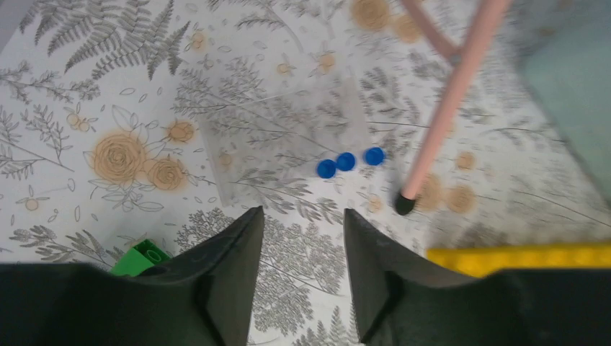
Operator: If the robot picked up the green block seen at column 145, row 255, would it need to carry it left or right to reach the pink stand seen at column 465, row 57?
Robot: right
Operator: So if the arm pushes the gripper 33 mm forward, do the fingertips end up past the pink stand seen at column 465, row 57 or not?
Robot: no
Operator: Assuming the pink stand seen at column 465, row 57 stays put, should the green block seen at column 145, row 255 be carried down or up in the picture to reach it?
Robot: up
